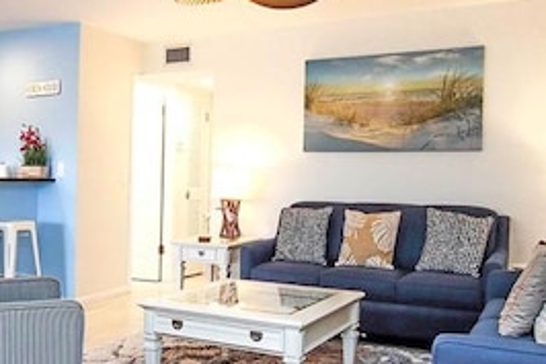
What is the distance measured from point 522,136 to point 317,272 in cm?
182

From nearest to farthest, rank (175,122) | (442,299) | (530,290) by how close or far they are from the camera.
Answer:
1. (530,290)
2. (442,299)
3. (175,122)

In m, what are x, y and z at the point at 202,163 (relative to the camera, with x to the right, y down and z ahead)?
(-0.85, -0.20, 7.96)

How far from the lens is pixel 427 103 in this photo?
5.25 m

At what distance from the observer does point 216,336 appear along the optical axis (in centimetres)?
293

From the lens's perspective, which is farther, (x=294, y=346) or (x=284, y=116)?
(x=284, y=116)

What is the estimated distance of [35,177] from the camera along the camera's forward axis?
5.64 meters

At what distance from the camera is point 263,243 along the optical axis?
506cm

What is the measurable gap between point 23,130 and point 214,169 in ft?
5.81

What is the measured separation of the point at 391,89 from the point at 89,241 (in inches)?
113

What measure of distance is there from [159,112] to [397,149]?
3044mm

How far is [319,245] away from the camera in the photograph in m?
4.99

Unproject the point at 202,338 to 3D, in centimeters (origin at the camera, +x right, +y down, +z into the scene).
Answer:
(-33, 72, 295)

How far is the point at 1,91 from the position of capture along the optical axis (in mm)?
6187

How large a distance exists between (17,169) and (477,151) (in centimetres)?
388

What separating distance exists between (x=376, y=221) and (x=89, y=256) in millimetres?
2584

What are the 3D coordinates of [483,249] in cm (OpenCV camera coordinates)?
(142, 47, 453)

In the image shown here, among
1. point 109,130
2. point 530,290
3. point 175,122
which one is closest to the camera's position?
point 530,290

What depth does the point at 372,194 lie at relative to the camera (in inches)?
213

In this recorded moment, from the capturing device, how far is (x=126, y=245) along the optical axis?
6311 millimetres

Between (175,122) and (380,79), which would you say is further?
(175,122)

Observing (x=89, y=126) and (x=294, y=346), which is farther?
(x=89, y=126)

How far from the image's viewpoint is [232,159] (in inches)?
236
